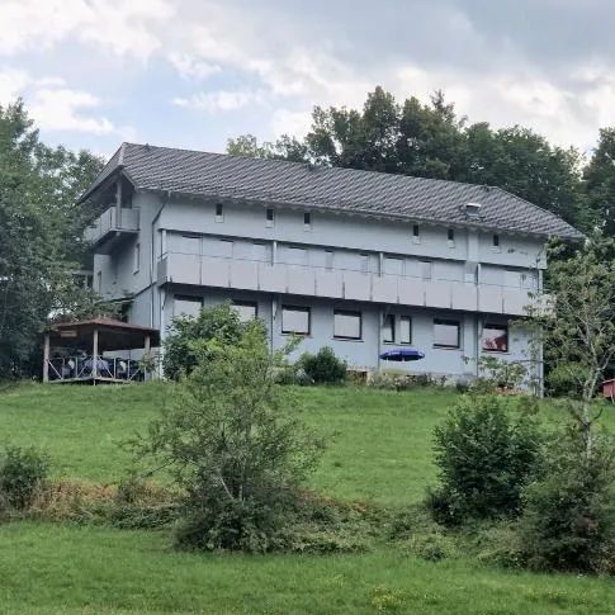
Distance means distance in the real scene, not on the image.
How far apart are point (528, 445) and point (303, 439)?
4.46 metres

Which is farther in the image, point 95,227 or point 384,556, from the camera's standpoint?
point 95,227

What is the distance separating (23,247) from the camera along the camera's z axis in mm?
50410

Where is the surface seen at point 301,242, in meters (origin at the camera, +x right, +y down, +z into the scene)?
(-0.27, -2.76, 55.18)

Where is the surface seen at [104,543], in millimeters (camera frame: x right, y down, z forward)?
(-3372, 3919, 21671)

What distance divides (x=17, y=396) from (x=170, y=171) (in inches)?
640

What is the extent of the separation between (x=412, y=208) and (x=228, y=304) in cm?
1348

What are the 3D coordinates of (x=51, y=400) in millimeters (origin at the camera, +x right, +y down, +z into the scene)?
(-7947, 2870, 40367)

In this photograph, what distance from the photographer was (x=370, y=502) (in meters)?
24.6

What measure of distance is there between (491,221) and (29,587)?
42.6m

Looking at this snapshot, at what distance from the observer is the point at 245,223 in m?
54.4

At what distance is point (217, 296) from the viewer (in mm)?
53164

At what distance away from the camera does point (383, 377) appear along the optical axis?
47.9 meters

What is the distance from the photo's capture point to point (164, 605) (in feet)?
58.2

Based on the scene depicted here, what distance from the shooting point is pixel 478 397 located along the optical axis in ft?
83.5

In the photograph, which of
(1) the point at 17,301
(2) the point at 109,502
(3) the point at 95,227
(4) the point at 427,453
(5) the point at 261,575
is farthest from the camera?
(3) the point at 95,227

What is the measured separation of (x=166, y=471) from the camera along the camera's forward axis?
84.4ft

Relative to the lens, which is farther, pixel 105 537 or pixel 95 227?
pixel 95 227

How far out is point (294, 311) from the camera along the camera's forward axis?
54368 mm

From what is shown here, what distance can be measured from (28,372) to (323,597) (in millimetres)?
36836

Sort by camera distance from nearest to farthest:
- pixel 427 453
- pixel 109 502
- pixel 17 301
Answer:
pixel 109 502
pixel 427 453
pixel 17 301

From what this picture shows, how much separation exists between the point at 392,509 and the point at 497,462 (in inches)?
85.4

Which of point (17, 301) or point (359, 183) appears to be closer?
point (17, 301)
